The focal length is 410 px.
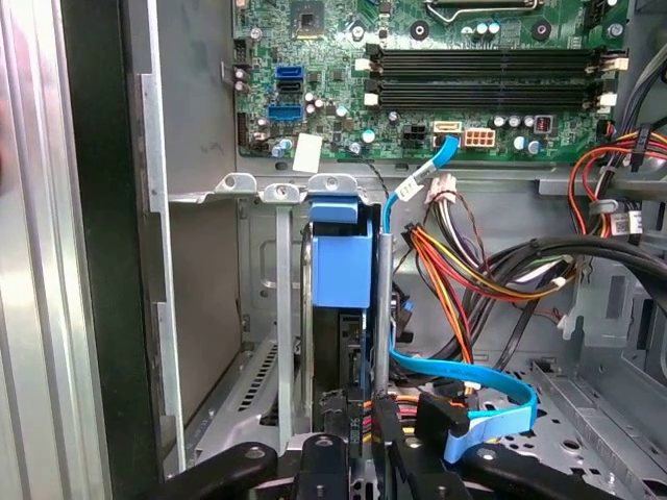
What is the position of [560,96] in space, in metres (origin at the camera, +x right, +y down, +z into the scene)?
(0.144, -0.101, 0.259)

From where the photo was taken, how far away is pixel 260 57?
27.3cm

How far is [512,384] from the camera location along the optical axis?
17.1 cm

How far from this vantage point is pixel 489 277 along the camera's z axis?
0.794ft

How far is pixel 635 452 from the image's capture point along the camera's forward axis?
21.8cm

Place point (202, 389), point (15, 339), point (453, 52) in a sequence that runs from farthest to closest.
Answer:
point (15, 339)
point (453, 52)
point (202, 389)

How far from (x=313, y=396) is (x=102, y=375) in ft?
0.258

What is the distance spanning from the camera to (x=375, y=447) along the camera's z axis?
127 millimetres

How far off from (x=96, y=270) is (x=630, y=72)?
325mm

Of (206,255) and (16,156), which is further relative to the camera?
(16,156)

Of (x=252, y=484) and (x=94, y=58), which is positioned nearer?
(x=252, y=484)

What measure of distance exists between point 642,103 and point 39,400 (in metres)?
0.523

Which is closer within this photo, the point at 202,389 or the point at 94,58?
the point at 94,58

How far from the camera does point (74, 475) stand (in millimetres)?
371

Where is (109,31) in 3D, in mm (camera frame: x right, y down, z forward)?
(-69, -69, 126)

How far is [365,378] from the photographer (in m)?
0.166

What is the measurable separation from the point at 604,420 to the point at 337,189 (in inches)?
9.03

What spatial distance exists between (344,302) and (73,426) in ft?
1.120

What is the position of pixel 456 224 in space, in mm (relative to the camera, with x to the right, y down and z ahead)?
(88, -22, 292)

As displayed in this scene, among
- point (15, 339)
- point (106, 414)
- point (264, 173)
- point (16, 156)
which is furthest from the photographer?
point (15, 339)

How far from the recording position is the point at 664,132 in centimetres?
27.2

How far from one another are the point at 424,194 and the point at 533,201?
76mm

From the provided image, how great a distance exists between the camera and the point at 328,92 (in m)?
0.274
